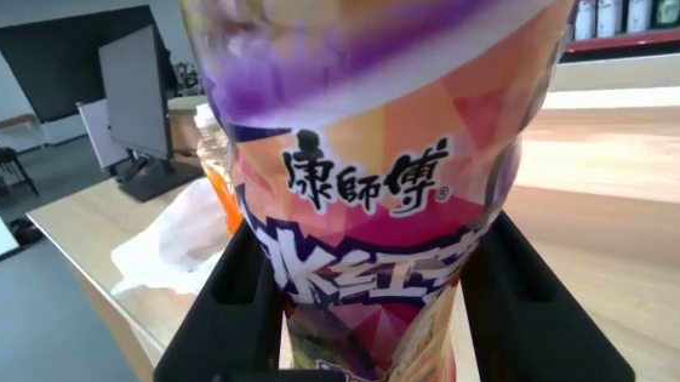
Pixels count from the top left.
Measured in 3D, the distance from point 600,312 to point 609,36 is 1642 mm.
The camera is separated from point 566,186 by 544 mm.
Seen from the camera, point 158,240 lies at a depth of 574 mm.
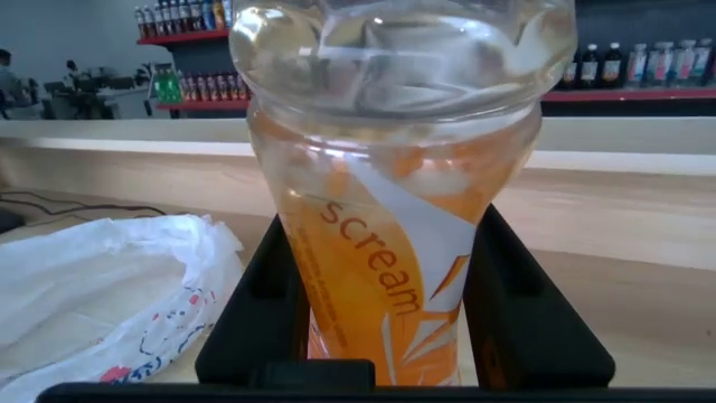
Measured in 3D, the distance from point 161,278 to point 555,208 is 493 mm.
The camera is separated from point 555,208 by 437 mm.
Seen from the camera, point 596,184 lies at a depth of 404 mm.
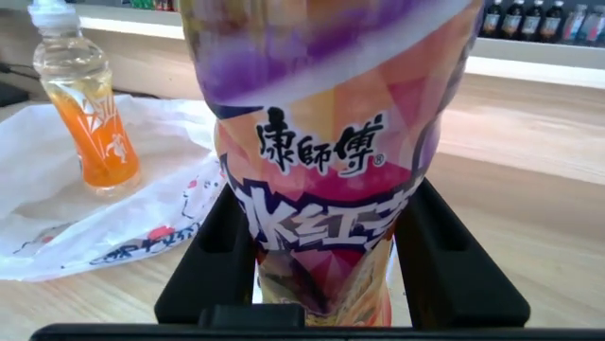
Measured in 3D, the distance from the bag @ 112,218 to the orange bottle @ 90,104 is 132 mm.
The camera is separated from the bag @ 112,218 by 281 mm.
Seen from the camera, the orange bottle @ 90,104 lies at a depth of 322 mm.
